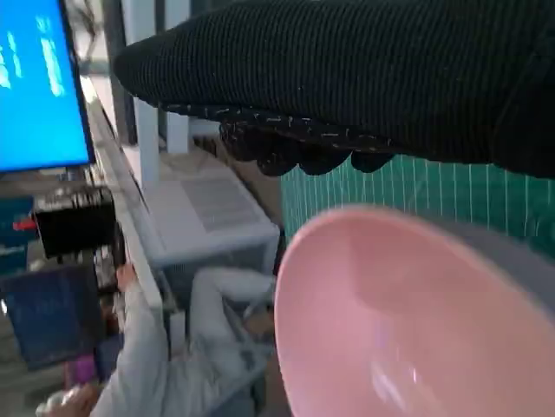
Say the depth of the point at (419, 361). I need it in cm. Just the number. 16.5
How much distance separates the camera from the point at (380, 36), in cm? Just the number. 5.5
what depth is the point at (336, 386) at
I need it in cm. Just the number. 18.2
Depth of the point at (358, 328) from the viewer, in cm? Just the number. 17.8
